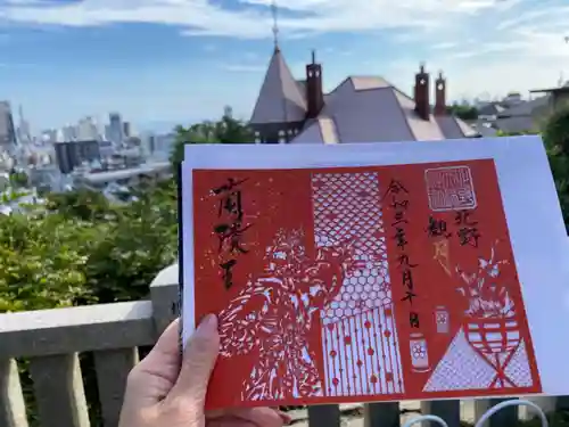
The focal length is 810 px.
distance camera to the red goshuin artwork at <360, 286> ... 54.1 cm.
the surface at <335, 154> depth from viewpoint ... 56.6 cm.
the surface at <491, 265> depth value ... 54.4 cm.
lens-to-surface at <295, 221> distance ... 54.7 cm.
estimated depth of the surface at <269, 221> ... 54.8 cm.
